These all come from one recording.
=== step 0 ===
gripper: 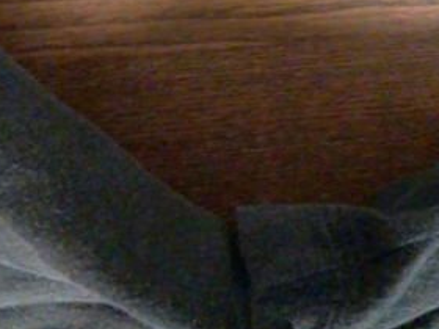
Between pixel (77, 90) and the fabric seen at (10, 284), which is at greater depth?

the fabric seen at (10, 284)

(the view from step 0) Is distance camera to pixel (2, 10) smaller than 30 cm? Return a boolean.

true

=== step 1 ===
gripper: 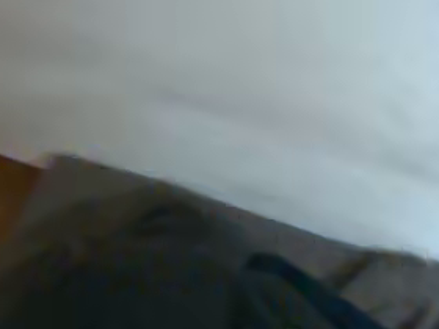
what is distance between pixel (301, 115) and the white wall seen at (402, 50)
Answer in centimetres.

6.9 cm

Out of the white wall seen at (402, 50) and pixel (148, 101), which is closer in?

the white wall seen at (402, 50)

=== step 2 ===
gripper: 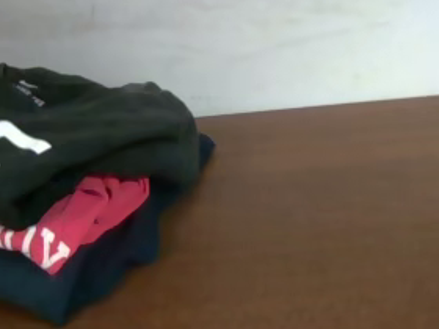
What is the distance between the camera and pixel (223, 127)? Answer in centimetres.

59.8 cm

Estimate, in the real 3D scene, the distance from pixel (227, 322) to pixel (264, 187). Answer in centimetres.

16.7 cm

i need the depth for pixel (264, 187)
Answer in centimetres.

47.2 cm

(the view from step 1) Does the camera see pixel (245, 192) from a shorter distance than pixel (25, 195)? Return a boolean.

true

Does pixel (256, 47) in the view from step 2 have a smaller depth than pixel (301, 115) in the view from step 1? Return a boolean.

false

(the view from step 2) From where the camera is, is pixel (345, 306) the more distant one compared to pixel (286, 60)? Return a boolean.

false

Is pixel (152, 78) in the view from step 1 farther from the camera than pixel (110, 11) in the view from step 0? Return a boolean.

true

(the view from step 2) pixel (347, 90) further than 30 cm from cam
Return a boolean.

true

